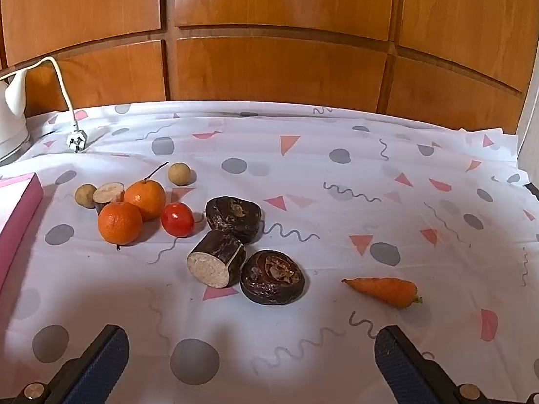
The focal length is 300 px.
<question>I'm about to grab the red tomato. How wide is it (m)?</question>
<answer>0.030 metres</answer>
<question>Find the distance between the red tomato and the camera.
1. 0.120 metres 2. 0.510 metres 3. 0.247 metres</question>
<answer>3.</answer>
